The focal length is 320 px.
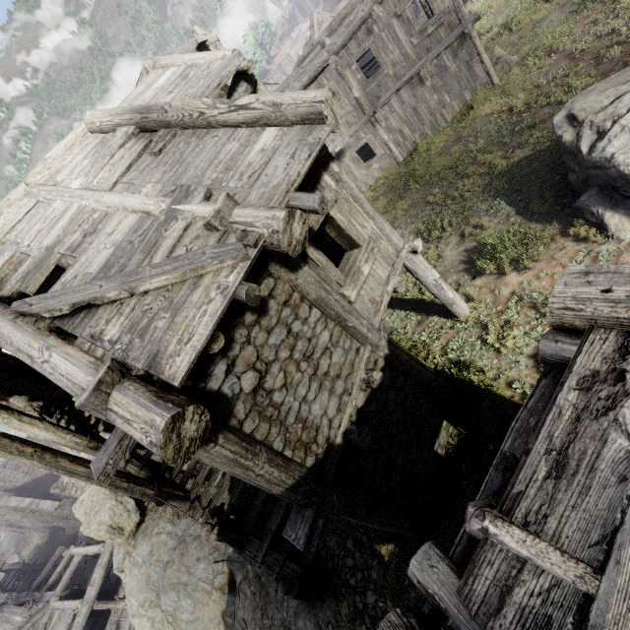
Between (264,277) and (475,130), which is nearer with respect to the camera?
(264,277)

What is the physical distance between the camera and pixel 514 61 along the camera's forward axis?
1326 cm

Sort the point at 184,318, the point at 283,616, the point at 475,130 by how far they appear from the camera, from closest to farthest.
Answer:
the point at 184,318 → the point at 283,616 → the point at 475,130

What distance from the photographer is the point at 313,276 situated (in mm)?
4840

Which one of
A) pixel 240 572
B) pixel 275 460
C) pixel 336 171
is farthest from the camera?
pixel 240 572

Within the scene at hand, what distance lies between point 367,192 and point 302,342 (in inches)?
514

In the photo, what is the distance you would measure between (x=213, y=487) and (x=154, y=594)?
300 inches

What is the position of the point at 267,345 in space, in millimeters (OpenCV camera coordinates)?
(-680, 428, 4488)

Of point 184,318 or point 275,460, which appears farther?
point 275,460

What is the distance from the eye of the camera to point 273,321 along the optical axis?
15.0ft

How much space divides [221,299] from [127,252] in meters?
2.10

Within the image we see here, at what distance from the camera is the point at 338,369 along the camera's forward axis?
17.1ft

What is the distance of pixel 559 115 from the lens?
24.0 ft

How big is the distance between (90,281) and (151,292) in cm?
130

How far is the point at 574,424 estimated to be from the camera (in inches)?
62.5

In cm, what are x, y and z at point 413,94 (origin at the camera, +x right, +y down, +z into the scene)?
(430, -955, 1368)

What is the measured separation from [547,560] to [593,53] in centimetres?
1562

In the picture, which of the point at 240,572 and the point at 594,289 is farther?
the point at 240,572

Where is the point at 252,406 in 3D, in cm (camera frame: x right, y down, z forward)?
(-85, 124, 429)

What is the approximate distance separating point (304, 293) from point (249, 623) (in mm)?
8793

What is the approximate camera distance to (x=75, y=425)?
32.4ft

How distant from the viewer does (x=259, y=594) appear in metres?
8.17

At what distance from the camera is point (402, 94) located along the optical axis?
13695 mm
